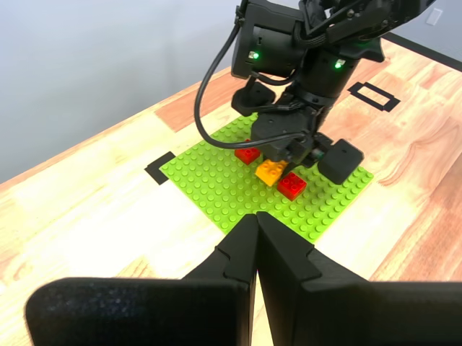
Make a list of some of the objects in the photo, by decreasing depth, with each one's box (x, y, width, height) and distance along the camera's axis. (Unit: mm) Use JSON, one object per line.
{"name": "red toy brick", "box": [235, 148, 26, 17], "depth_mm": 465}
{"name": "green building baseplate", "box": [161, 115, 212, 127], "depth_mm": 445}

